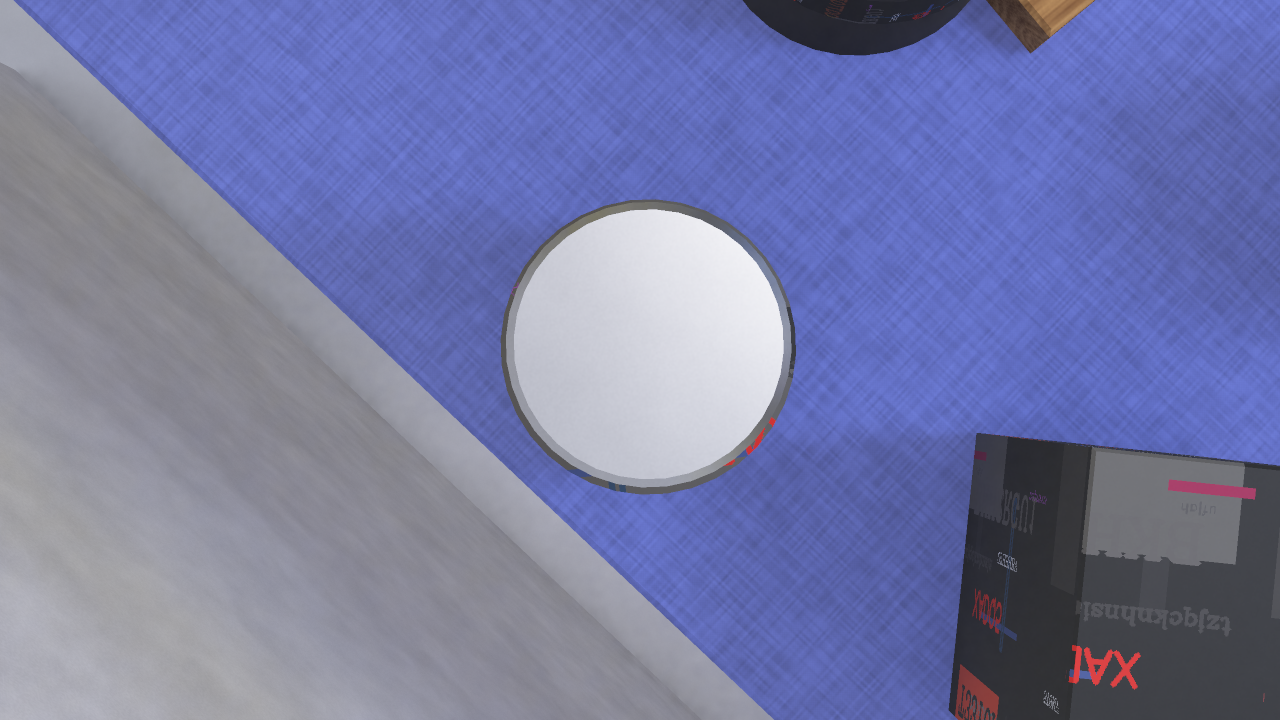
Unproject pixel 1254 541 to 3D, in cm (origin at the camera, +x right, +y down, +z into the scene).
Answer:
(13.7, 4.0, 34.0)

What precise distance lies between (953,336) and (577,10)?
15.1 centimetres

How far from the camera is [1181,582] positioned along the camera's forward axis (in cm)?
34.0

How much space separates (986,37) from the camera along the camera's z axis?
0.462m

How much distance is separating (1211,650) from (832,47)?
0.208 metres

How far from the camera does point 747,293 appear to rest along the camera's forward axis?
35.1 centimetres

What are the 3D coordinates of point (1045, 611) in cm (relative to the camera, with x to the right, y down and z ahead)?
(9.7, 6.0, 36.4)

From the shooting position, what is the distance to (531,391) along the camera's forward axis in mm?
350

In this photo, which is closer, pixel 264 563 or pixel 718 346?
pixel 718 346

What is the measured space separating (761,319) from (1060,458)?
0.081 m

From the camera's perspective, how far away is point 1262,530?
340mm

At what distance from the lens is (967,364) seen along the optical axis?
0.460 m

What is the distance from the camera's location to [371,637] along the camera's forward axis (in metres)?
0.651

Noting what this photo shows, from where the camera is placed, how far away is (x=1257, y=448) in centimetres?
45.9

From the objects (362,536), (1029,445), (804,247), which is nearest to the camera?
(1029,445)

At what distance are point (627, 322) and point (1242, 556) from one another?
14.7cm

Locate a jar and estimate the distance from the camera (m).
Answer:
(648,346), 0.351 m

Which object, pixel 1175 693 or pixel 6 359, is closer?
pixel 1175 693
